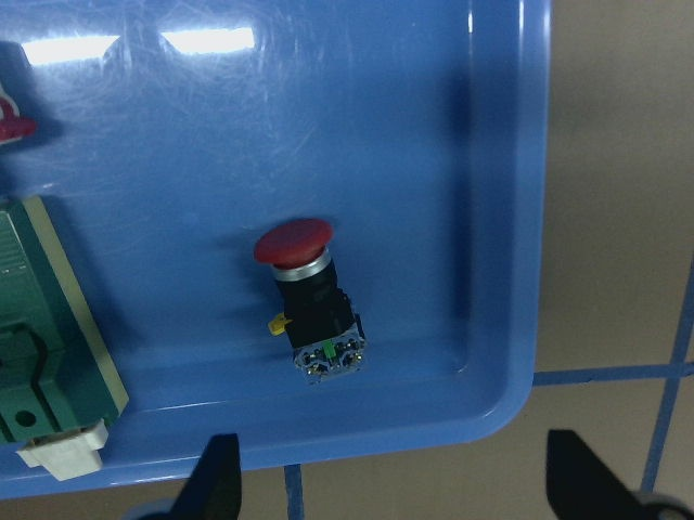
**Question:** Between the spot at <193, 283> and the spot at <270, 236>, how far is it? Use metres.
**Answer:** About 0.052 metres

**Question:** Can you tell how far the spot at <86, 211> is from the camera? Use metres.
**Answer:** About 0.240 metres

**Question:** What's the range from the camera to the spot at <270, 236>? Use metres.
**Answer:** About 0.239 metres

